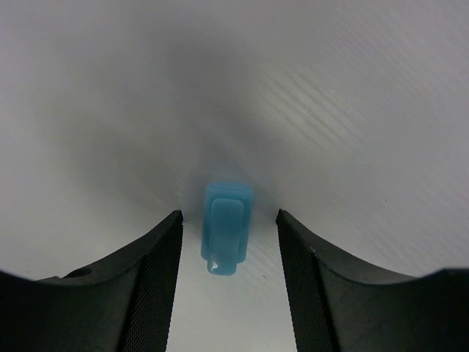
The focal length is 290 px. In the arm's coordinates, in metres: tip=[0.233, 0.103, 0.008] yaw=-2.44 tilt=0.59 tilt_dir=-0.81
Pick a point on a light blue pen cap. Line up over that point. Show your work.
Light blue pen cap: at (229, 201)
Going straight down, the gripper lands at: (229, 216)
Error right in the picture ≈ 0.000 m
Error up in the picture ≈ 0.013 m
Picture right, in the arm's axes = (cos(yaw), sin(yaw)) = (cos(-2.44), sin(-2.44)) = (-0.764, -0.645)
Picture up, in the arm's axes = (-sin(yaw), cos(yaw)) = (0.645, -0.764)
Move = error right × picture right + error up × picture up = 0.000 × (-0.764, -0.645) + 0.013 × (0.645, -0.764) = (0.008, -0.010) m
New position = tip + move = (0.233, 0.103) + (0.008, -0.010) = (0.241, 0.093) m
Distance to move = √(0.008² + (-0.010)²) = 0.013 m
Lined up before moving (within 0.02 m)? 0.013 < 0.02, so yes
